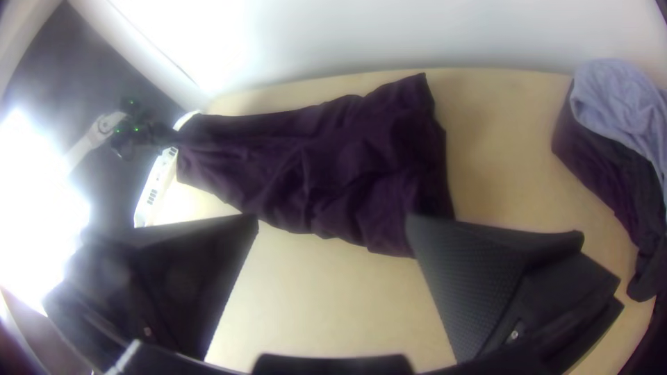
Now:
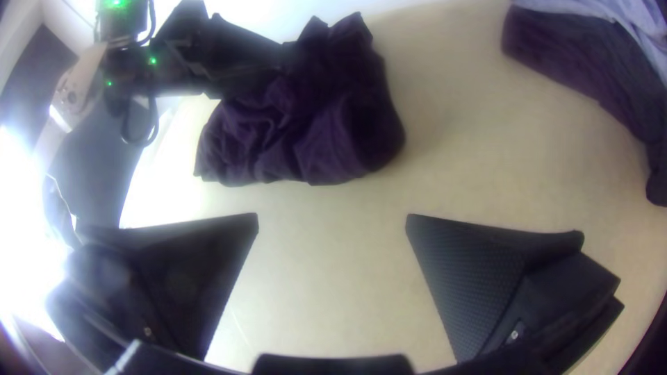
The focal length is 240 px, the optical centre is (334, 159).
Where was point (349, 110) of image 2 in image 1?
[423, 202]
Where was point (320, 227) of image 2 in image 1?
[376, 286]
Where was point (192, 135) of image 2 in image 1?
hidden
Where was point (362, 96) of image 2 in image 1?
[432, 183]
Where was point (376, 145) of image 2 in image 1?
hidden
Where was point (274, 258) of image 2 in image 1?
[330, 304]
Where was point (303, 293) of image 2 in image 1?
[355, 336]
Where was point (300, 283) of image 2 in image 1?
[353, 328]
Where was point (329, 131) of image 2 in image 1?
[403, 219]
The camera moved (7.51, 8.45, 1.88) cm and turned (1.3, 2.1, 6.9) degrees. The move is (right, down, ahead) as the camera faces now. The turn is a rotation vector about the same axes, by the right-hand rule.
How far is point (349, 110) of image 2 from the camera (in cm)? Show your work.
In image 1: (423, 202)
Lens distortion: small
With the camera's turn undone = (423, 202) rotated by (-1.3, -2.1, -6.9) degrees = (418, 197)
Shift in y = 197 - 110 = 87 px
Pixels from centre = 197 - 159 = 38 px
Depth = (focal length · move down - pixels from centre · move ahead) / shift = (240 · 8.45 - 38 · 1.88) / 87 = (2028 - 71.44) / 87 = 1956.56 / 87 = 22.5 cm
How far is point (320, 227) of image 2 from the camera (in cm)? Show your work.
In image 1: (376, 286)
Lens distortion: too large to triangulate
Estimated depth ≈ 23.8 cm
